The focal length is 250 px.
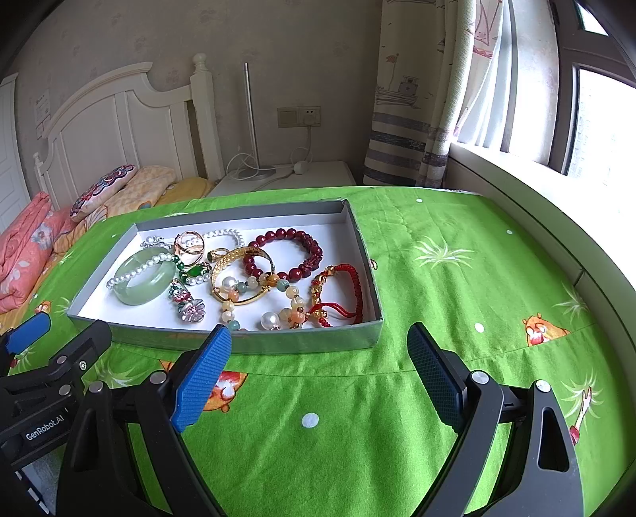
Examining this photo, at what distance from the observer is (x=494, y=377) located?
0.126 m

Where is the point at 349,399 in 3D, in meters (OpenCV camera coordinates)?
(0.018, 0.083, 0.132)

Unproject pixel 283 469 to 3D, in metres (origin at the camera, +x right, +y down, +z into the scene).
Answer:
(-0.020, 0.114, 0.098)

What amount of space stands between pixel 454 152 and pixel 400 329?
480mm

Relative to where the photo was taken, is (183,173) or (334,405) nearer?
(334,405)

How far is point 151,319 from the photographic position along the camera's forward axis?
17.8cm

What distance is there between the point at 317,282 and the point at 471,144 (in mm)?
552

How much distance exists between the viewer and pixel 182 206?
35.8 cm

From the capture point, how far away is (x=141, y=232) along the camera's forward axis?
0.272 metres

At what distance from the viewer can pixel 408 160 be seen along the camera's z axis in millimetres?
639

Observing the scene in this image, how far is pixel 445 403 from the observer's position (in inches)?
2.52

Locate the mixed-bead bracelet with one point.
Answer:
(258, 294)

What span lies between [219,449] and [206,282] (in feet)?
0.498

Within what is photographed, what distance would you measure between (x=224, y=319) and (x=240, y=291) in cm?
3.1

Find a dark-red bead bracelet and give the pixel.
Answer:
(294,255)

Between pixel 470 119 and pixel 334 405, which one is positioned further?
pixel 470 119

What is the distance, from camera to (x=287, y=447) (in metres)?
0.109

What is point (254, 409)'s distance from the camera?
128 millimetres

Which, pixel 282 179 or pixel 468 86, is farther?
pixel 282 179
